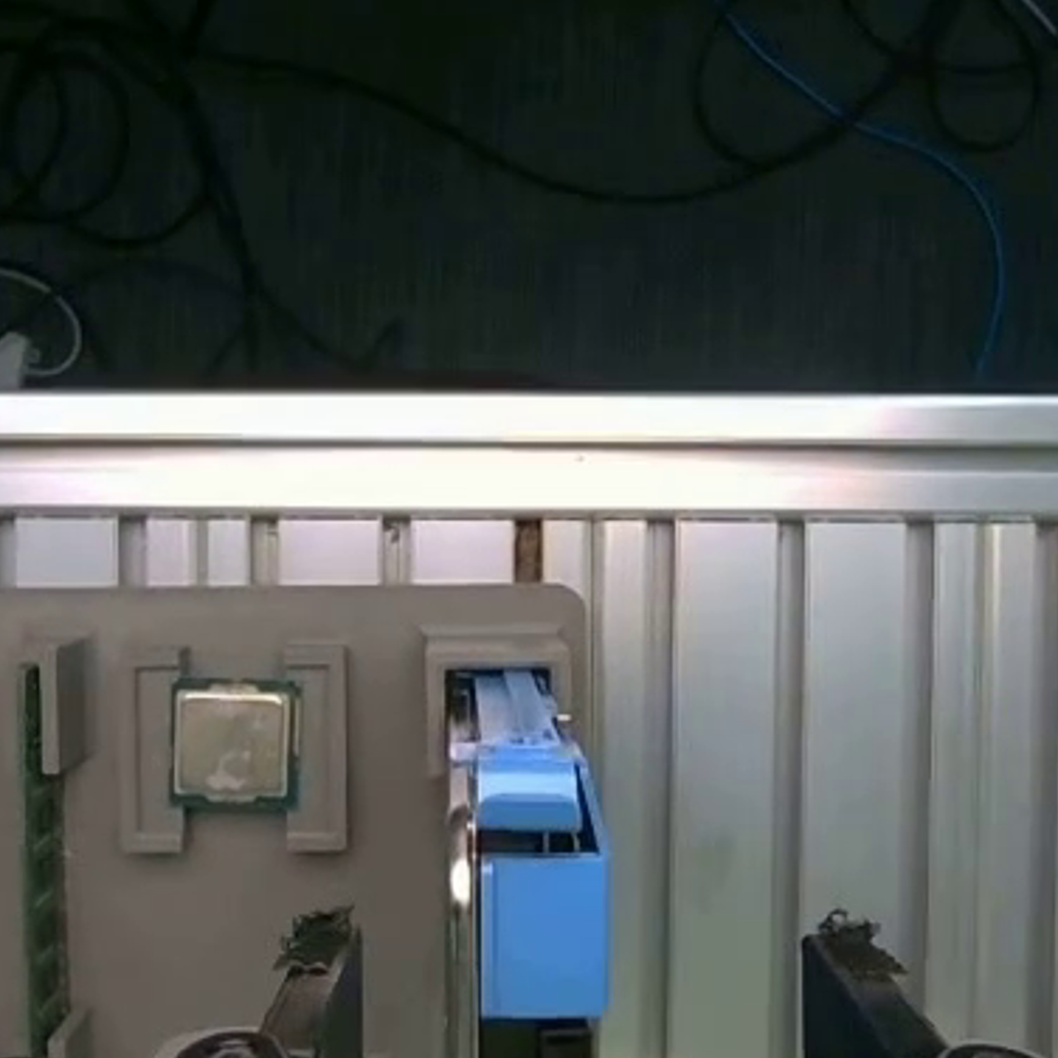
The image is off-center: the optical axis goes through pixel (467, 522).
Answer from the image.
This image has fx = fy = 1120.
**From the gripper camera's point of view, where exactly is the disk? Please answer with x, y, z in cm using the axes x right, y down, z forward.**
(1.1, 5.9, 17.8)

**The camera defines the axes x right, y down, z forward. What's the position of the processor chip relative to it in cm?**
(-6.6, 6.3, 31.5)

